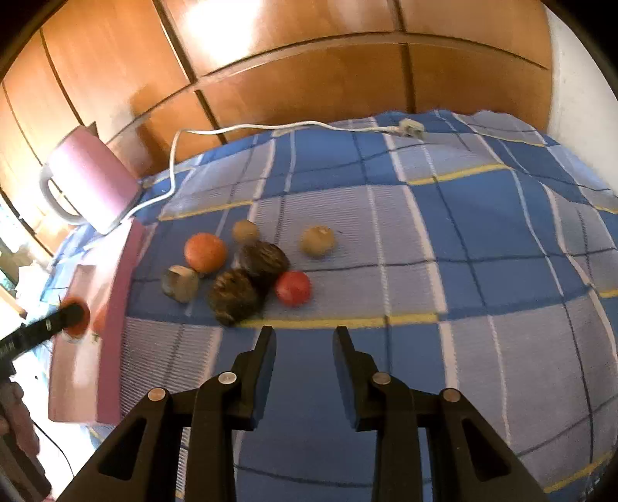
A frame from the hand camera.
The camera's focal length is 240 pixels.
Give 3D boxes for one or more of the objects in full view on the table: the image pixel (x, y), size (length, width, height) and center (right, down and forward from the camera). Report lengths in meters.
red ball: [293, 288], [0.025, 0.021, 0.020], [-0.010, 0.029, 0.171] m
dark brown round object: [233, 298], [0.037, 0.033, 0.026], [-0.057, 0.038, 0.174] m
dark brown round object: [264, 262], [0.033, 0.032, 0.032], [-0.032, 0.013, 0.184] m
beige round object: [317, 241], [0.028, 0.018, 0.019], [0.007, -0.006, 0.197] m

